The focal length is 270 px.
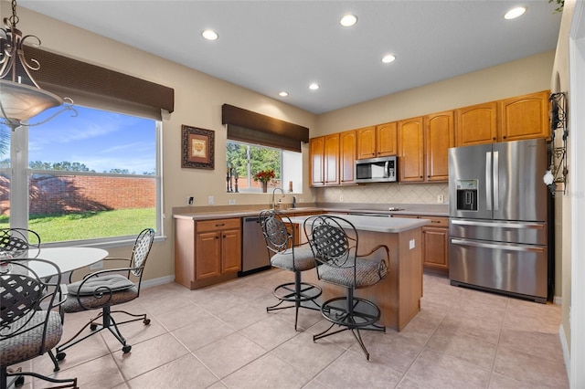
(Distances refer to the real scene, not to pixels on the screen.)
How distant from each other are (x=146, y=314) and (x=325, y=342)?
1.79 meters

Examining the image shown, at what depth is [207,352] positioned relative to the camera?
2.05m

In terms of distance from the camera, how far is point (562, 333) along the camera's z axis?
213cm

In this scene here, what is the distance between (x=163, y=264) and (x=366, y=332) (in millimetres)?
2715

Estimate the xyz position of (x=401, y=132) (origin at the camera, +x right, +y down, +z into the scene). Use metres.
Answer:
(1.83, -1.04, 4.52)

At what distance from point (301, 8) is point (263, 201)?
307 centimetres

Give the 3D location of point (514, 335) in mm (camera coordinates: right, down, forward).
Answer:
(1869, 1191, 2271)

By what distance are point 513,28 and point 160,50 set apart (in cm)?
413

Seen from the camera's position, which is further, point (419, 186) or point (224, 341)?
point (419, 186)

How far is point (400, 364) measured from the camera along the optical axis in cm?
188

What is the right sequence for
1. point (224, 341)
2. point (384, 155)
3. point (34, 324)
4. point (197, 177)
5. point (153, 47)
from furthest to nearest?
1. point (384, 155)
2. point (197, 177)
3. point (153, 47)
4. point (224, 341)
5. point (34, 324)

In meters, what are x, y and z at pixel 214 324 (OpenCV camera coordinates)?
(-0.72, 1.20, 2.48)

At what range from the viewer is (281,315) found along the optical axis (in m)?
2.67

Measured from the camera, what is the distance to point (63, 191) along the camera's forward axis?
2996 mm

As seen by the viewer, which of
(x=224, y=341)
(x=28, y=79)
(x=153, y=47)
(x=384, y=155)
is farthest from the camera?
(x=384, y=155)

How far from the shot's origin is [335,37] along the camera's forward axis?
3.14 m

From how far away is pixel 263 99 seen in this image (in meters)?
4.90

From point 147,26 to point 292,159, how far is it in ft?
11.4

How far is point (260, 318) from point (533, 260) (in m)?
3.04

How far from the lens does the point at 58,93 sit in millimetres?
2869

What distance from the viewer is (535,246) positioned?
2.99m

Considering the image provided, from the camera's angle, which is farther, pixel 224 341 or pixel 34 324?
pixel 224 341

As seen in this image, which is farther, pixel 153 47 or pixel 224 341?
pixel 153 47
